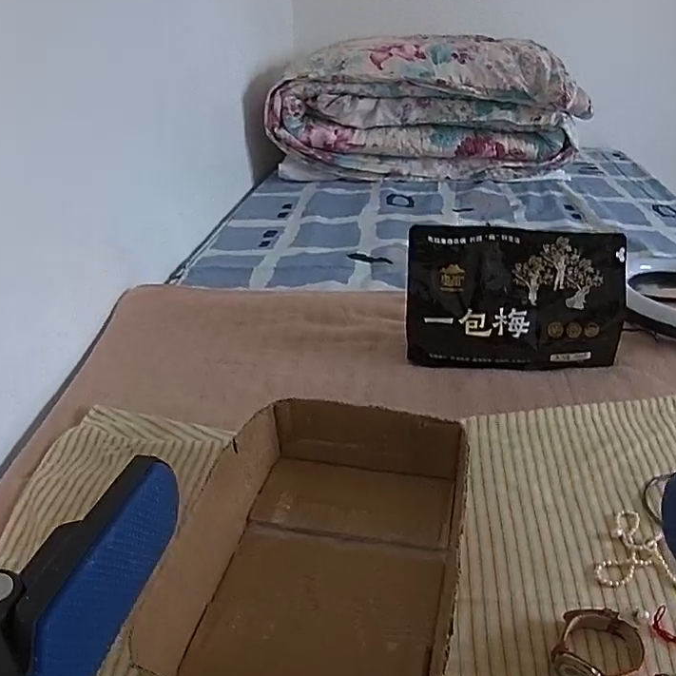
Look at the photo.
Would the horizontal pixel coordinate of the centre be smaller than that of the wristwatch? Yes
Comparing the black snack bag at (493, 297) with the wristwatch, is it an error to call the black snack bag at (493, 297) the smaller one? Yes
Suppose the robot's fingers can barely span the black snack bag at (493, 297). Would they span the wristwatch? Yes
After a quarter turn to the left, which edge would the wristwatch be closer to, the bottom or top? Top
